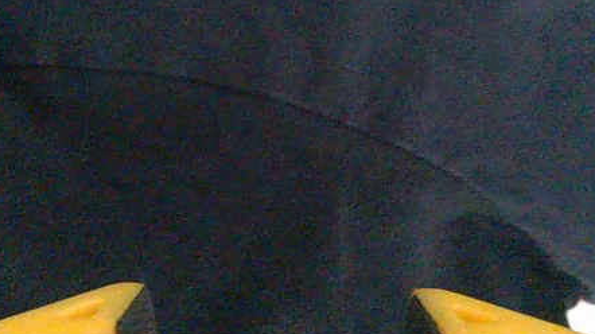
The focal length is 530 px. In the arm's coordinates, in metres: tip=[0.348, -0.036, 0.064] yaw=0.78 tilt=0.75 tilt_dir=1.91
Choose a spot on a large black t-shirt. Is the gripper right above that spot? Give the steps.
Large black t-shirt: at (66, 7)
Where the gripper would land: (207, 287)
Error right in the picture ≈ -0.041 m
Error up in the picture ≈ 0.072 m
Picture right, in the arm's axes = (cos(yaw), sin(yaw)) = (cos(0.78), sin(0.78)) = (0.711, 0.703)
Picture up, in the arm's axes = (-sin(yaw), cos(yaw)) = (-0.703, 0.711)
Move = error right × picture right + error up × picture up = -0.041 × (0.711, 0.703) + 0.072 × (-0.703, 0.711) = (-0.080, 0.022) m
Target = tip + move = (0.348, -0.036) + (-0.080, 0.022) = (0.268, -0.014) m
Length of the move = √((-0.080)² + 0.022²) = 0.083 m
Lined up (within 0.02 m)? 0.083 ≥ 0.02, so no
